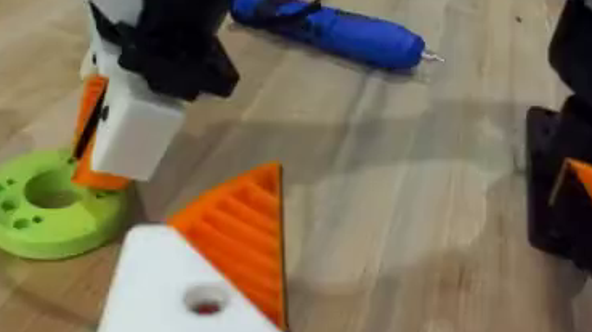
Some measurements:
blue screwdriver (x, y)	(329, 29)
